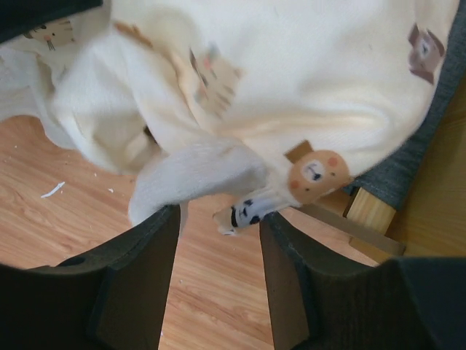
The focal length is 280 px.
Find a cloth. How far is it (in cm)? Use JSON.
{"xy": [309, 109], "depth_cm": 12.4}
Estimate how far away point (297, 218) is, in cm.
29.4
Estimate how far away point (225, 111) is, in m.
0.134
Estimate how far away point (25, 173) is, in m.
0.332
